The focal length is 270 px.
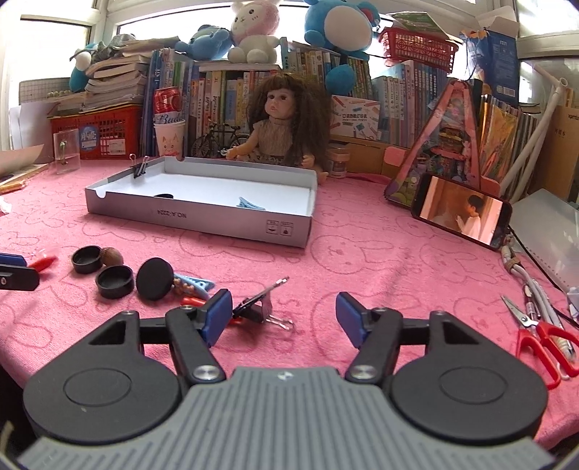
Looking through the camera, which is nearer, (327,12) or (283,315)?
(283,315)

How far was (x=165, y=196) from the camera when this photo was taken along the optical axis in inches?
13.98

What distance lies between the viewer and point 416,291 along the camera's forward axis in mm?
227

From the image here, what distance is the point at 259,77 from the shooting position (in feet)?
1.930

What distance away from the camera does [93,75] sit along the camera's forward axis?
0.518m

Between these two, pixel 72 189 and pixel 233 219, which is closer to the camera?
pixel 233 219

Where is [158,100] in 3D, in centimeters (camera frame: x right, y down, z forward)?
(-29.3, -29.8, 51.8)

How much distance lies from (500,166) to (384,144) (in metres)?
0.328

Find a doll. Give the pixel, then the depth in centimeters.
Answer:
(278, 122), 52.5 centimeters

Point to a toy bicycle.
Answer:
(219, 142)

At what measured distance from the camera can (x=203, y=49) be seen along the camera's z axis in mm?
574

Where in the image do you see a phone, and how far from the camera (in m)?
(461, 212), 0.359 m

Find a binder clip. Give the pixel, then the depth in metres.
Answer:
[139, 166], 0.404 metres

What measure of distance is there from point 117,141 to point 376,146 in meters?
0.675

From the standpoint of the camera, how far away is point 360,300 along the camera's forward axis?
0.690ft

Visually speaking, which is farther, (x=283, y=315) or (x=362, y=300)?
(x=362, y=300)

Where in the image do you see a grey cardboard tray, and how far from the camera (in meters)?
(203, 221), 0.279 meters

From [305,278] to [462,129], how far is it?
0.361m

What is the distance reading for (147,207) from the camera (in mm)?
281

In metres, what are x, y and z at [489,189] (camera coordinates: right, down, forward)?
(0.350, -0.070, 0.365)

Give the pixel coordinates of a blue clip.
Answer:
(248, 205)

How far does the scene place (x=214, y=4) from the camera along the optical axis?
2.061 feet

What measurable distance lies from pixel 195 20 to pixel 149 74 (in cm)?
32.7
